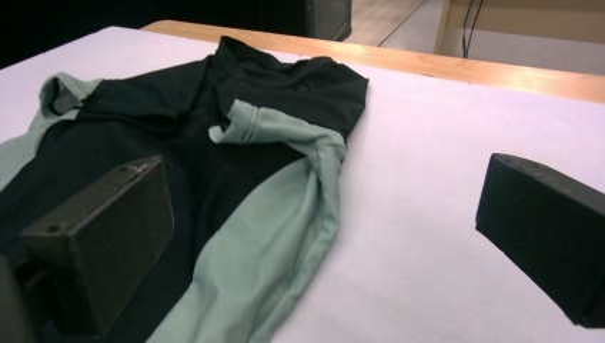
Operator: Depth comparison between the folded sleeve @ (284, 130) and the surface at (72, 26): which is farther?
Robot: The surface at (72, 26).
